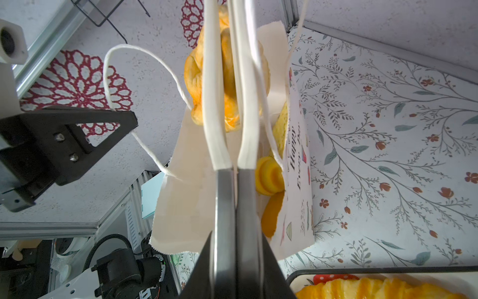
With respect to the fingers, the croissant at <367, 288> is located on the right.
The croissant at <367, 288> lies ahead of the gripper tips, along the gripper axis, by 6.5 centimetres.
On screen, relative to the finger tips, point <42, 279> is lower.
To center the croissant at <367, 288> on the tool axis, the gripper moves 19.0 centimetres to the right and 19.4 centimetres down.
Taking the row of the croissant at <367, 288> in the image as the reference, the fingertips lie above it.
